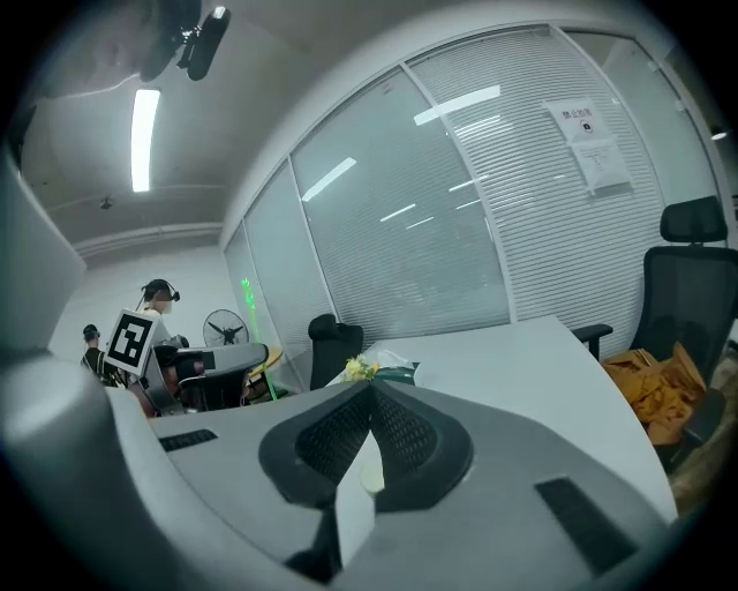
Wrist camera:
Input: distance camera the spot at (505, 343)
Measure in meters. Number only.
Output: 0.575
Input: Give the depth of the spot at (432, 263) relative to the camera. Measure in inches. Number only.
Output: 33.6
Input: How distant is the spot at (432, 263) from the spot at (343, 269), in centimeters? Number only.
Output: 59.0
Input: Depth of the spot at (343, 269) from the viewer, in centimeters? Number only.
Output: 116.2
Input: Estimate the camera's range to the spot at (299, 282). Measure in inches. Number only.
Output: 56.5
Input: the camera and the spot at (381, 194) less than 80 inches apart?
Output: Yes
